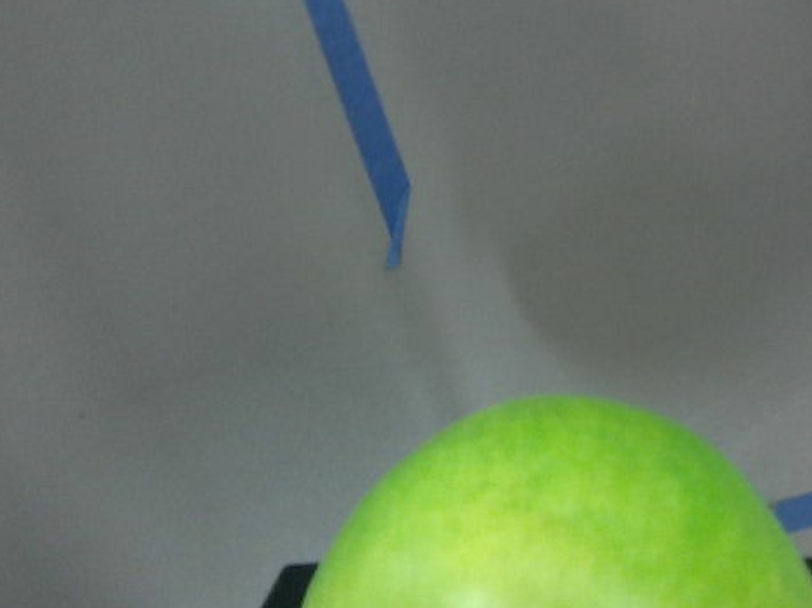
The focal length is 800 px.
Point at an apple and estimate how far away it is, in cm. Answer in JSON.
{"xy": [565, 553], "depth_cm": 14.4}
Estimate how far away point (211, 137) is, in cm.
23.7
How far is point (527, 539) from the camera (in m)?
0.15
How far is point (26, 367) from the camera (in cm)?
25.8
